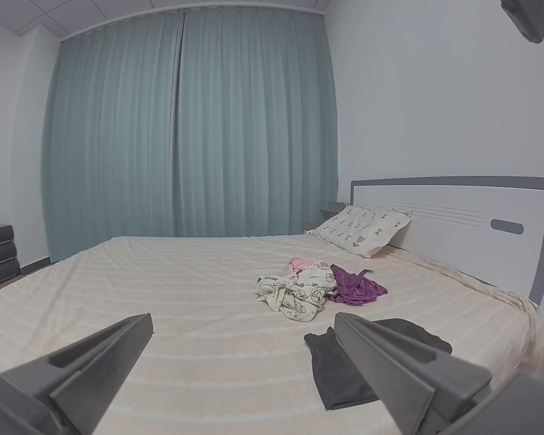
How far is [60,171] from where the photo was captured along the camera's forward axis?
138.5cm

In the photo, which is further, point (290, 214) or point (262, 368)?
point (290, 214)

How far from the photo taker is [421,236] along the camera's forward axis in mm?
989

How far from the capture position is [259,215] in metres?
1.89

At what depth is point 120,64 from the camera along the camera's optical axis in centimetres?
138.8

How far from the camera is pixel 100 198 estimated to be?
153.8 cm

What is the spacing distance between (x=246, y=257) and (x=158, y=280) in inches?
19.03

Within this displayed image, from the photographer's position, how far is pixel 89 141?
1.43 meters

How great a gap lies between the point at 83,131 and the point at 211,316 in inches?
90.19

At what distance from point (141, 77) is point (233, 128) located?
3.675 feet

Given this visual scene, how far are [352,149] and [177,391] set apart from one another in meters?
1.93

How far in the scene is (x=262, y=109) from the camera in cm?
177.5

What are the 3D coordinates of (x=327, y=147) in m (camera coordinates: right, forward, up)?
(0.576, 1.958, 0.702)

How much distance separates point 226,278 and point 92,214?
181.7 centimetres

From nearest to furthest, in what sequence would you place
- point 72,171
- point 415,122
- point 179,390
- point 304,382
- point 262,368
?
point 179,390 < point 304,382 < point 262,368 < point 415,122 < point 72,171

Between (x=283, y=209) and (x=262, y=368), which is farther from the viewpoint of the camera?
(x=283, y=209)

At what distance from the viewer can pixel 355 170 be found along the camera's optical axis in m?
1.68

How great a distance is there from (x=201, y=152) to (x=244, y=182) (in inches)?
19.56

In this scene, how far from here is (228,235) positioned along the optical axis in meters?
1.85

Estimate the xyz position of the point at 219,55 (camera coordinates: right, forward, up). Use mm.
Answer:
(-471, 1620, 1638)

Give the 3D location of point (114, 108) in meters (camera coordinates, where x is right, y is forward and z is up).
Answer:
(-1.527, 1.456, 1.112)

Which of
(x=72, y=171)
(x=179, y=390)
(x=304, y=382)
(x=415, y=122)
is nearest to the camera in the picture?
(x=179, y=390)
